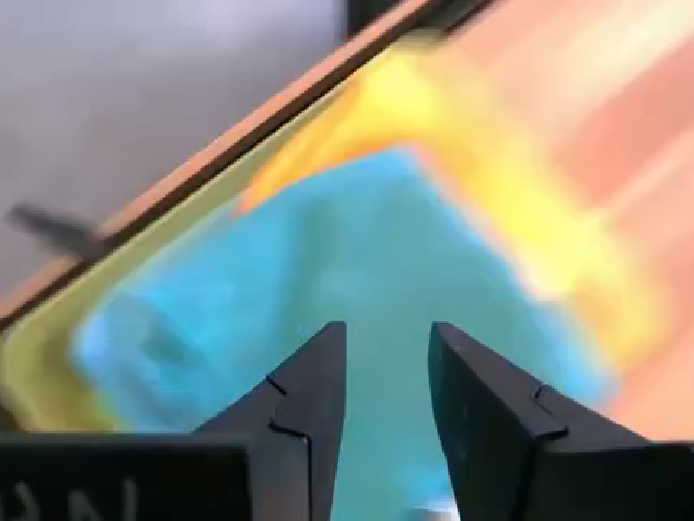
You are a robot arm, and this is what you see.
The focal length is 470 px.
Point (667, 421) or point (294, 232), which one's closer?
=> Point (294, 232).
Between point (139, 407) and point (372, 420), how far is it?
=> 9.5cm.
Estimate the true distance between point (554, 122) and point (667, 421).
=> 18.6cm.
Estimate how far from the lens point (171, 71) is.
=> 89.3cm.
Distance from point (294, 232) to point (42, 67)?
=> 95.8cm.
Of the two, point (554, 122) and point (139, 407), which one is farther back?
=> Point (554, 122).
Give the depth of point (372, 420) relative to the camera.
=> 18.7cm.
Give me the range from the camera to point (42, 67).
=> 89.1cm.
